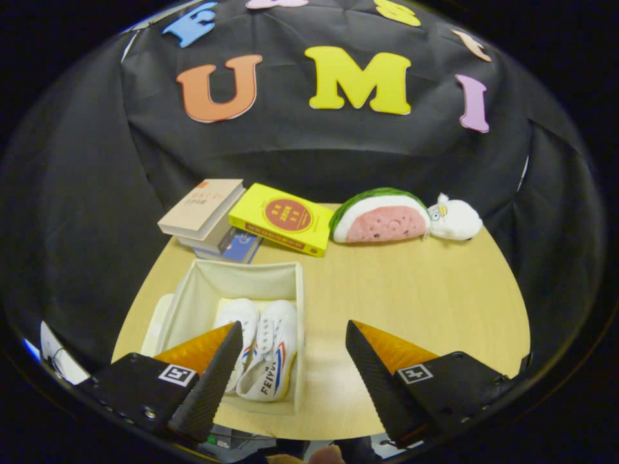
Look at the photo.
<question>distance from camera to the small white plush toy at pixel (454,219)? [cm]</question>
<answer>I'd say 52.1 centimeters.</answer>
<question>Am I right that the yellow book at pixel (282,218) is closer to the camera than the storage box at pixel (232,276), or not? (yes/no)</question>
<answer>no</answer>
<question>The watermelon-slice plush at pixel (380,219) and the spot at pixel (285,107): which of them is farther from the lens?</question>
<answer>The farther one is the spot at pixel (285,107).</answer>
